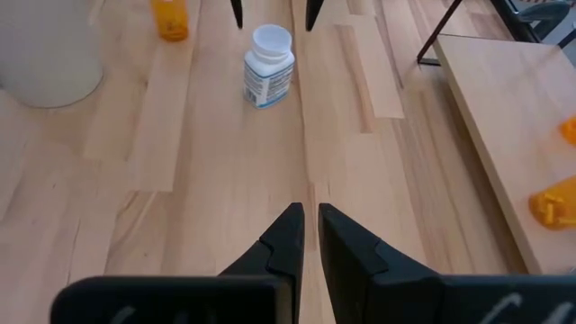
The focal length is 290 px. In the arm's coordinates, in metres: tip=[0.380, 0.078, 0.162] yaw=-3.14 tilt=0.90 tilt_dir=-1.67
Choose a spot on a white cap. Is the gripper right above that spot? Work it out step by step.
White cap: pixel (271, 36)
Spot straight below the gripper: (274, 285)
Gap right in the image ≈ -0.017 m
Gap up in the image ≈ 0.218 m
Image right, in the arm's axes = (cos(yaw), sin(yaw)) = (cos(-3.14), sin(-3.14)) = (-1.000, -0.002)
Image up, in the arm's axes = (-sin(yaw), cos(yaw)) = (0.002, -1.000)
Move = gap right × image right + gap up × image up = -0.017 × (-1.000, -0.002) + 0.218 × (0.002, -1.000) = (0.017, -0.218) m
Goal = tip + move = (0.380, 0.078) + (0.017, -0.218) = (0.397, -0.140) m
Distance to move = √(0.017² + (-0.218)²) = 0.219 m
Lined up (within 0.02 m)? 0.219 ≥ 0.02, so no
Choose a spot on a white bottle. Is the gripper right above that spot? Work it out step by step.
White bottle: pixel (268, 59)
Spot straight below the gripper: (274, 285)
Gap right in the image ≈ -0.018 m
Gap up in the image ≈ 0.200 m
Image right, in the arm's axes = (cos(yaw), sin(yaw)) = (cos(-3.14), sin(-3.14)) = (-1.000, -0.002)
Image up, in the arm's axes = (-sin(yaw), cos(yaw)) = (0.002, -1.000)
Move = gap right × image right + gap up × image up = -0.018 × (-1.000, -0.002) + 0.200 × (0.002, -1.000) = (0.018, -0.200) m
Goal = tip + move = (0.380, 0.078) + (0.018, -0.200) = (0.398, -0.122) m
Distance to move = √(0.018² + (-0.200)²) = 0.201 m
Lined up (within 0.02 m)? 0.201 ≥ 0.02, so no
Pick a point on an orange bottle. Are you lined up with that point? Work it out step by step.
Orange bottle: pixel (171, 14)
Spot straight below the gripper: (274, 285)
Gap right in the image ≈ -0.138 m
Gap up in the image ≈ 0.296 m
Image right, in the arm's axes = (cos(yaw), sin(yaw)) = (cos(-3.14), sin(-3.14)) = (-1.000, -0.002)
Image up, in the arm's axes = (-sin(yaw), cos(yaw)) = (0.002, -1.000)
Move = gap right × image right + gap up × image up = -0.138 × (-1.000, -0.002) + 0.296 × (0.002, -1.000) = (0.139, -0.296) m
Goal = tip + move = (0.380, 0.078) + (0.139, -0.296) = (0.519, -0.218) m
Distance to move = √(0.139² + (-0.296)²) = 0.327 m
Lined up (within 0.02 m)? 0.327 ≥ 0.02, so no
